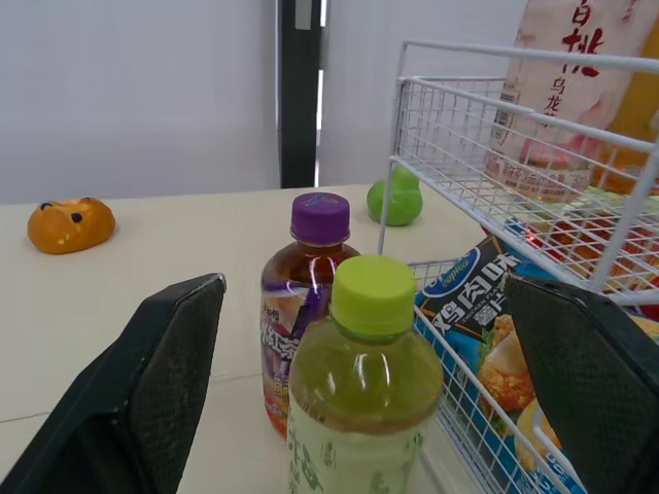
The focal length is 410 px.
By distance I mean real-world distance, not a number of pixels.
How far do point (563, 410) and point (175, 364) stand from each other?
73mm

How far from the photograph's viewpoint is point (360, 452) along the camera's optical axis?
145mm

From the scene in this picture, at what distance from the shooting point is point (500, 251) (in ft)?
0.899

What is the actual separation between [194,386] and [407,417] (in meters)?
0.090

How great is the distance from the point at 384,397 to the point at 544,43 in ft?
0.618

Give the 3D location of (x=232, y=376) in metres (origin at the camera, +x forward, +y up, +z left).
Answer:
(0.300, -0.096, 0.072)

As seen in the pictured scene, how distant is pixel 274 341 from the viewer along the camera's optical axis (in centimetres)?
22.2

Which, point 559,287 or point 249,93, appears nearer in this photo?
point 559,287

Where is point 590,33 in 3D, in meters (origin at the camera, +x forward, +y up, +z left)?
(0.192, 0.102, -0.125)

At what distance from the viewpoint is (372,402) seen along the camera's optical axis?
0.141m

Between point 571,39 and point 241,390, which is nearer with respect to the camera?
point 571,39

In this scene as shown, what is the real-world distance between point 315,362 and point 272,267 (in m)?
0.076

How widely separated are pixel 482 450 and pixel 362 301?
16.2 cm

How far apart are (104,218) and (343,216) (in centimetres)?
37.9

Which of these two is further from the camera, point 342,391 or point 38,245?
point 38,245

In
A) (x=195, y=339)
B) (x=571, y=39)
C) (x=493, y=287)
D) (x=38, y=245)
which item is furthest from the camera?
(x=38, y=245)

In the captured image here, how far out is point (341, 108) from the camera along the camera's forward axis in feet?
2.576

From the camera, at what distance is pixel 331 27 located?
0.708 meters

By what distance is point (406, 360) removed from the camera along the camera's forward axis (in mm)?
147

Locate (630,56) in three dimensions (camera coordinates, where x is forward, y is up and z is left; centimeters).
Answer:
(19.7, 9.3, -14.7)

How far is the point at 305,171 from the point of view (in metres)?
0.821

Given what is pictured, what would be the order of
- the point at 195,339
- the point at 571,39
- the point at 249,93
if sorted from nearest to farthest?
1. the point at 195,339
2. the point at 571,39
3. the point at 249,93

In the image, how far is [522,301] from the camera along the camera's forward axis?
9.2 centimetres
